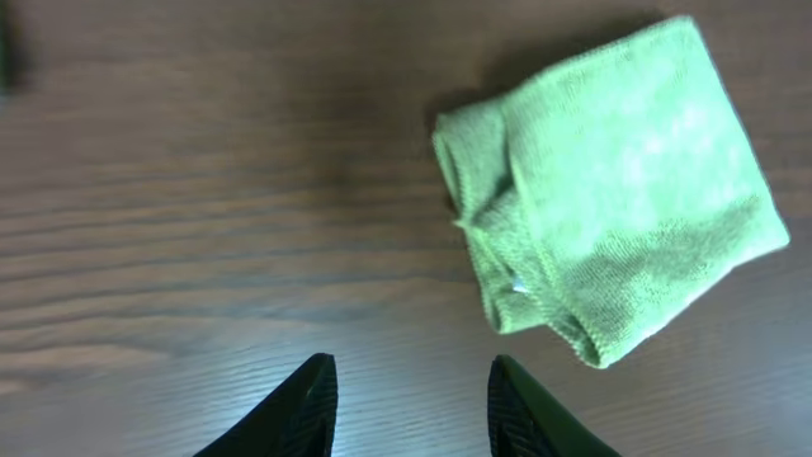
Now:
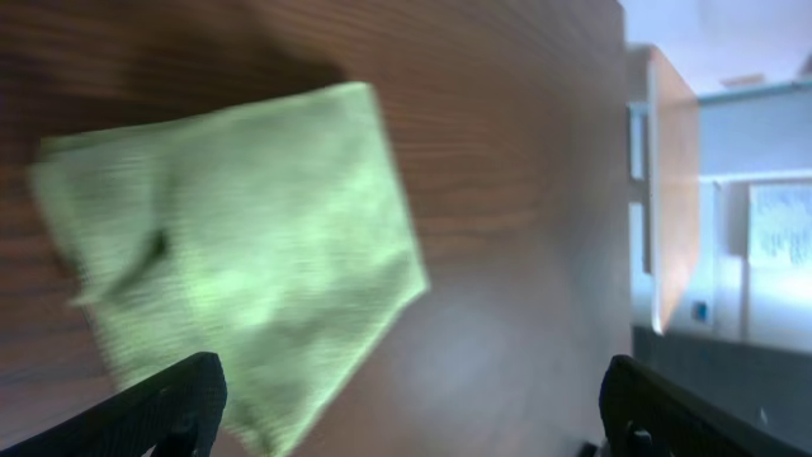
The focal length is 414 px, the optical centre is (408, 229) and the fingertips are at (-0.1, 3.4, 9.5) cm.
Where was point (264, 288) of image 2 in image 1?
[587, 222]
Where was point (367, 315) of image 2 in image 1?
[698, 257]
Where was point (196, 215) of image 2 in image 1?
[529, 157]
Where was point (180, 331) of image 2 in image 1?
[521, 250]
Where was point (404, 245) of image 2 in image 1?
[750, 188]
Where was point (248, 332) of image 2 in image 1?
[574, 259]
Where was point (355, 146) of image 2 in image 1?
[677, 83]
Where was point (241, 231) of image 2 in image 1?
[565, 170]
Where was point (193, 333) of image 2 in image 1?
[530, 253]
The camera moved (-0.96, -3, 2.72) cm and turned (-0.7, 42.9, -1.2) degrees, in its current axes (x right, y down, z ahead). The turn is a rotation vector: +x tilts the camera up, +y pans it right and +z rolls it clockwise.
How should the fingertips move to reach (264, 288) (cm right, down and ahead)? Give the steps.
Same point in image 1: (587, 222)
Lens distortion: small
Without the rotation = (587, 222) rotated by (0.7, -42.9, 1.2) degrees = (261, 217)
Shift in y = 217 − 288 = -71 px
Pixels from centre = 217 − 229 = -12 px
Depth = (focal length × move down − pixels from centre × move ahead) ÷ shift = (414 × (-3) − (-12) × 2.72) ÷ (-71) = (-1242 − (-32.64)) ÷ (-71) = -1209.36 ÷ (-71) = 17.0 cm
Right of the camera = (x − centre x) × depth ÷ focal length = (264 − 408) × 17.0 ÷ 414 = -5.9 cm
Down from the camera = (y − centre y) × depth ÷ focal length = (288 − 229) × 17.0 ÷ 414 = 2.4 cm
From the fingertips = (right, down, depth) − fingertips = (-5.9, 2.4, 17.0) − (-0.1, 3.4, 9.5) = (-5.8, -1.0, 7.5) cm
Would the fingertips close on that exact spot? no
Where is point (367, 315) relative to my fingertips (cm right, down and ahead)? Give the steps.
Same point in image 1: (698, 257)
Lens distortion: small
Without the rotation = (698, 257) rotated by (0.7, -42.9, 1.2) degrees = (350, 249)
Shift in y = 249 − 315 = -66 px
Pixels from centre = 249 − 229 = 20 px
Depth = (focal length × move down − pixels from centre × move ahead) ÷ shift = (414 × (-3) − 20 × 2.72) ÷ (-66) = (-1242 − 54.4) ÷ (-66) = -1296.4 ÷ (-66) = 19.6 cm
Right of the camera = (x − centre x) × depth ÷ focal length = (367 − 408) × 19.6 ÷ 414 = -1.9 cm
Down from the camera = (y − centre y) × depth ÷ focal length = (315 − 229) × 19.6 ÷ 414 = 4.1 cm
From the fingertips = (right, down, depth) − fingertips = (-1.9, 4.1, 19.6) − (-0.1, 3.4, 9.5) = (-1.8, 0.7, 10.1) cm
Would the fingertips close on that exact spot? no
